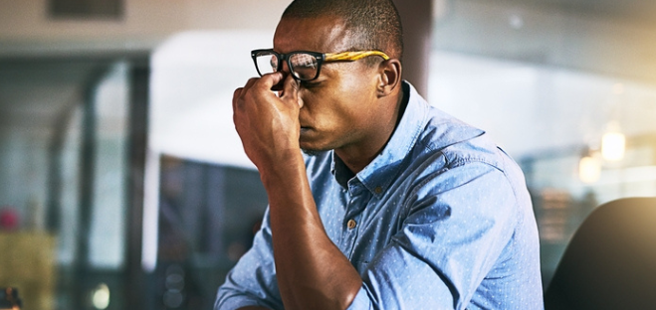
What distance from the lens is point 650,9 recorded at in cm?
418

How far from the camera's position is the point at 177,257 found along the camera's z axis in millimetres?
5048

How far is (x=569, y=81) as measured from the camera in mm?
4231

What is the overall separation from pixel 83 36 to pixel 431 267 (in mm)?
4348

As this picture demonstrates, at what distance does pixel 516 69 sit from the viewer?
4.30 m

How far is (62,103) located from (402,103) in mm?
4121

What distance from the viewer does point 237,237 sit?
5.07m

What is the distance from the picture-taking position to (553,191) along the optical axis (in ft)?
13.9

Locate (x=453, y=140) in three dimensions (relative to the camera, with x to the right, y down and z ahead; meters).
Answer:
(0.21, -0.02, 1.32)

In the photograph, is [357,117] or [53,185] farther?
[53,185]

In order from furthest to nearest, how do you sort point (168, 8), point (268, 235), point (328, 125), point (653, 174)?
point (168, 8) → point (653, 174) → point (268, 235) → point (328, 125)

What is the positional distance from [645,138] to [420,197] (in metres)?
3.37

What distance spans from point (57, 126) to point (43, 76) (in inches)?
14.1

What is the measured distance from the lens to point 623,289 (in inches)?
56.2

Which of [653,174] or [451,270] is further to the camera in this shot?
[653,174]

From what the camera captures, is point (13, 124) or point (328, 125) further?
point (13, 124)

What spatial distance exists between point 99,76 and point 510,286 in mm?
4263

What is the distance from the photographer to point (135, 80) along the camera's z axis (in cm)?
503

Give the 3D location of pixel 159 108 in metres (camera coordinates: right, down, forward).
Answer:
(-1.10, -0.30, 5.03)

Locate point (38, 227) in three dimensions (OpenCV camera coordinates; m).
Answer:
(-1.91, 0.48, 5.06)

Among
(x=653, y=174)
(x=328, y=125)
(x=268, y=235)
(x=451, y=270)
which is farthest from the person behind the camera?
(x=653, y=174)

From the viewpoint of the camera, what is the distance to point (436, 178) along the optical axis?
3.89 ft

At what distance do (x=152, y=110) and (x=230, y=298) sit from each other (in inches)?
145
